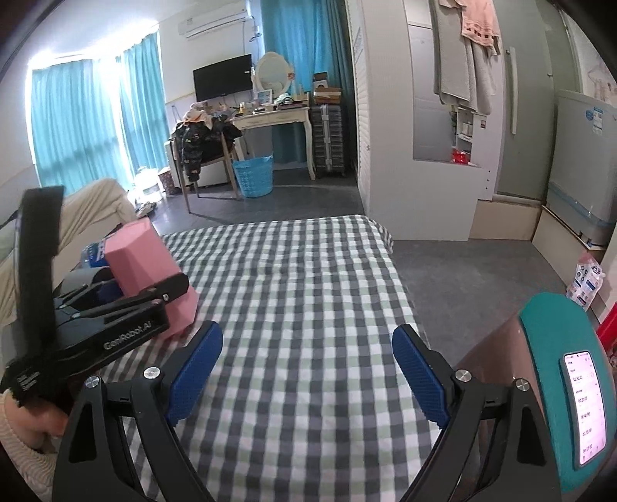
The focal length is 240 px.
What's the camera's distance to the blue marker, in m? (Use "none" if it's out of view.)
none
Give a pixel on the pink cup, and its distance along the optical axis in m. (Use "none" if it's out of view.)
(146, 270), 0.157m
